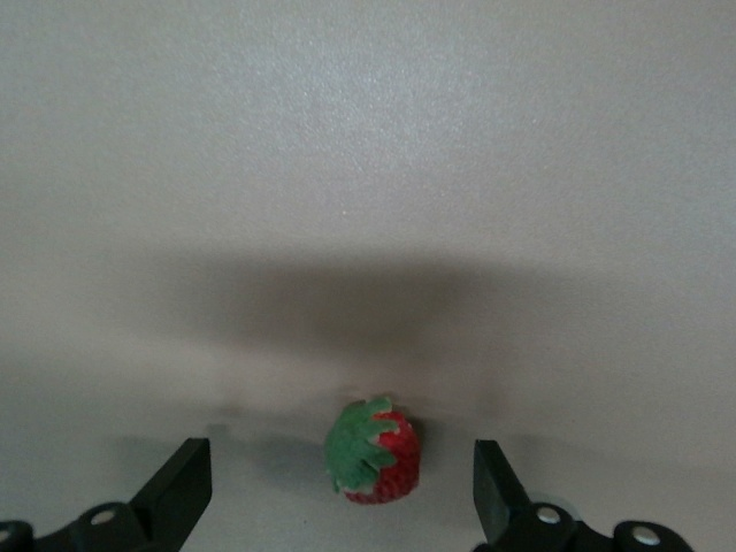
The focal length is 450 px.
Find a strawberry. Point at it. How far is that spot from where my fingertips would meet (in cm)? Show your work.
Where the fingertips would meet: pixel (343, 449), depth ~ 16.4 cm
Strawberry: pixel (372, 445), depth ~ 13.3 cm
Ahead = object depth - fingertip depth = 13.3 - 16.4 = -3.1 cm
Right of the fingertips ~ 1.0 cm
Down from the fingertips ~ -1.3 cm
Total distance = sqrt(ahead**2 + right**2 + down**2) = sqrt((-3.1)**2 + 1.0**2 + (-1.3)**2) = 3.5 cm
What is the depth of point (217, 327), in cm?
14.8
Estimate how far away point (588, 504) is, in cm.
15.9
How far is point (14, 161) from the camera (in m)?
0.139
